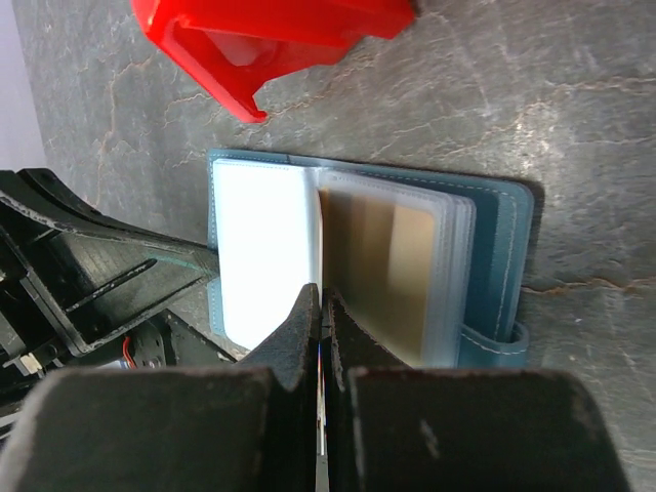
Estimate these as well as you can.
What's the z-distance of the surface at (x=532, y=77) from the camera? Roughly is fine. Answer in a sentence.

The depth at the surface at (x=532, y=77) is 0.10 m.

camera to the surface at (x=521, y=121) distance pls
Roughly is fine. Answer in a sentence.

The distance from the camera to the surface at (x=521, y=121) is 0.11 m.

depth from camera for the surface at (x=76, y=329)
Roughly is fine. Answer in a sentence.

The surface at (x=76, y=329) is at a depth of 0.20 m.

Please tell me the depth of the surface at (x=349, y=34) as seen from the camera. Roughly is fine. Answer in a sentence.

Measured from the camera, the surface at (x=349, y=34) is 0.11 m away.

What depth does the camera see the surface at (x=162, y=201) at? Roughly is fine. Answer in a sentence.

The z-distance from the camera to the surface at (x=162, y=201) is 0.28 m.

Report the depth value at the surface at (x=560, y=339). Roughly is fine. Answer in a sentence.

The distance from the camera to the surface at (x=560, y=339) is 0.11 m.

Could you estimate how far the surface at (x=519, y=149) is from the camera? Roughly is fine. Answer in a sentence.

Along the camera's viewing axis, the surface at (x=519, y=149) is 0.11 m out.

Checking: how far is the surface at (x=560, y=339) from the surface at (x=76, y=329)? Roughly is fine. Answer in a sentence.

A string stretched from the surface at (x=560, y=339) to the surface at (x=76, y=329) would measure 0.21 m.

